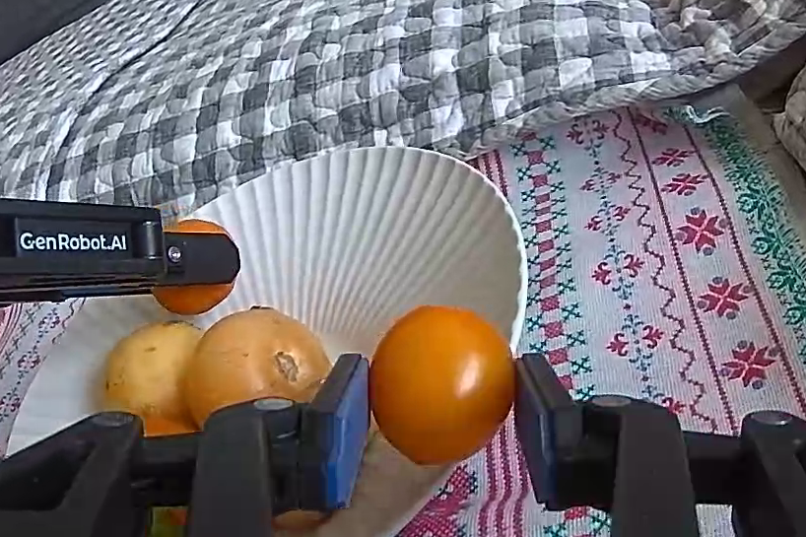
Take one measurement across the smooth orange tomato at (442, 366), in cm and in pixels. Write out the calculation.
Physical size ≈ 3.2 cm
Opposite edges: (442, 306), (442, 465)
Apparent size = 465 − 306 = 159 px
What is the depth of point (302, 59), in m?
0.377
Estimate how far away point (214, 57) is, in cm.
43.5
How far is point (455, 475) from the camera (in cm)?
21.2
